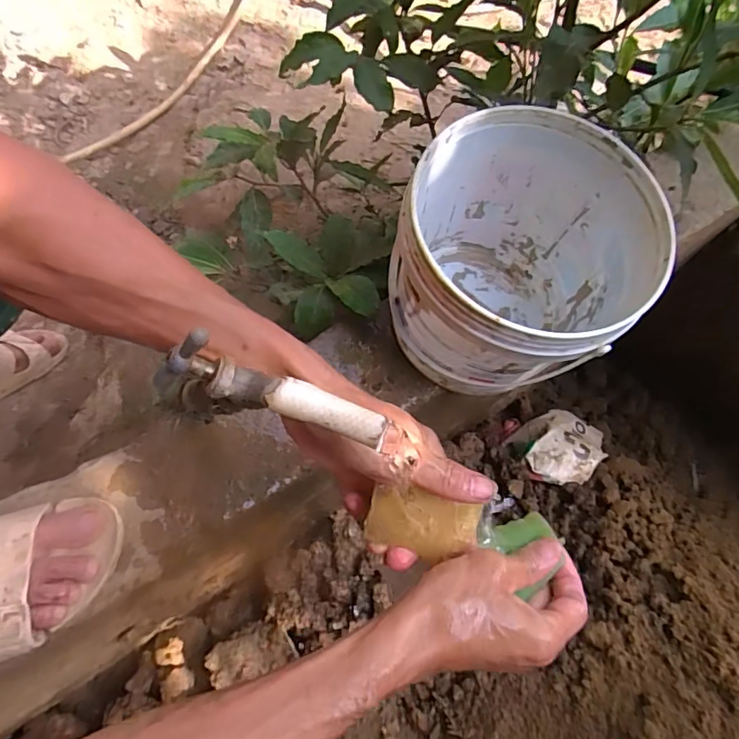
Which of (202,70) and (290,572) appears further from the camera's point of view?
(202,70)

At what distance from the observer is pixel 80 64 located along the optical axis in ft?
3.847

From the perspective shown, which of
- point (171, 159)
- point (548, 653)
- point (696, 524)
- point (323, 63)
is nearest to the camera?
point (548, 653)

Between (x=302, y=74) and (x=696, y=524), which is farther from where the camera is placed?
(x=302, y=74)

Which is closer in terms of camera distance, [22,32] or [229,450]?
[229,450]

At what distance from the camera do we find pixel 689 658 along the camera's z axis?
61.1 cm

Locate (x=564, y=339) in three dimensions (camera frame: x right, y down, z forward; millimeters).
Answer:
(129, -20, 339)

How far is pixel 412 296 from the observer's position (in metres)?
0.415

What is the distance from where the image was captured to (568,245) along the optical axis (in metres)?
0.478

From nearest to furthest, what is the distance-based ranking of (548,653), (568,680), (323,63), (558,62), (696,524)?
(548,653) → (558,62) → (323,63) → (568,680) → (696,524)

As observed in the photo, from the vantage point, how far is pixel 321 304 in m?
0.520

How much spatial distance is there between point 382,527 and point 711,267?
2.279ft

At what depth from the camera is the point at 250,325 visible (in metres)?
0.301

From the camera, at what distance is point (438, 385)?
1.628ft

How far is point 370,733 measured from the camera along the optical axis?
2.227 ft

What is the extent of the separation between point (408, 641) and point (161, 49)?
136.2cm

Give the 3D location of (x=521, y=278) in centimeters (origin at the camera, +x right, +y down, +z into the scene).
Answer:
(16.1, -9.7, 54.3)

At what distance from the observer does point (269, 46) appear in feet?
3.797

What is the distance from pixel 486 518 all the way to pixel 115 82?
1.273 meters

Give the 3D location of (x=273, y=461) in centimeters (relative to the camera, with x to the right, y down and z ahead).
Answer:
(-8.6, 8.3, 45.9)

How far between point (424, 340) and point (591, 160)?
194 mm

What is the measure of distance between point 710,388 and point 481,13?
694 mm

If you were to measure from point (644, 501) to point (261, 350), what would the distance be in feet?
2.486
